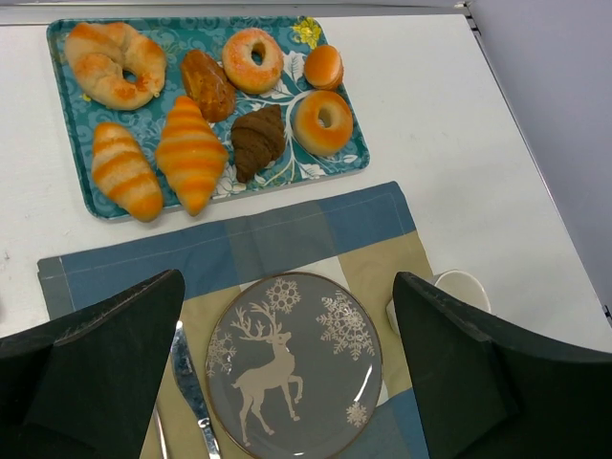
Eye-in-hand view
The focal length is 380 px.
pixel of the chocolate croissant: (259, 141)
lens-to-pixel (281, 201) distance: 500 mm
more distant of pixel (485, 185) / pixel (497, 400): Pixel (485, 185)
